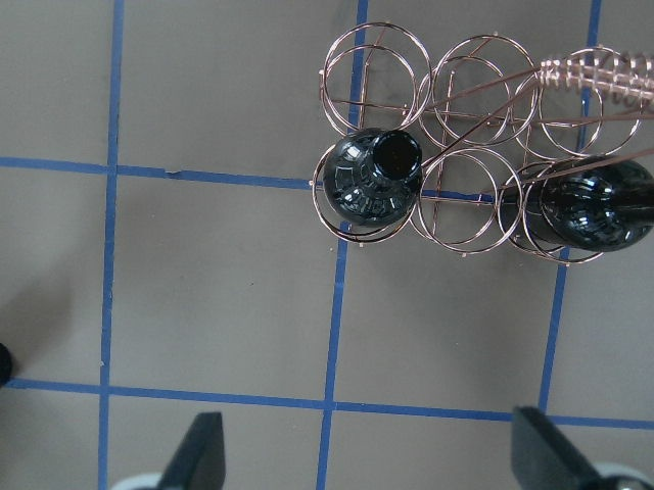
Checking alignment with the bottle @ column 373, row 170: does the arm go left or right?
Right.
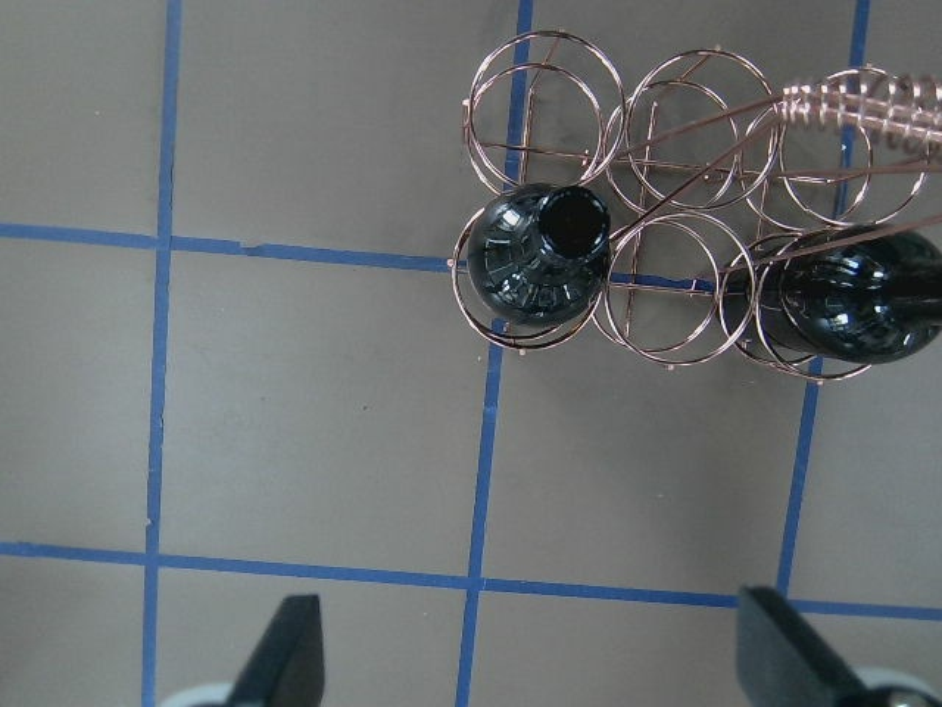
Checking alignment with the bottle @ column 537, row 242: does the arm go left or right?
Right.
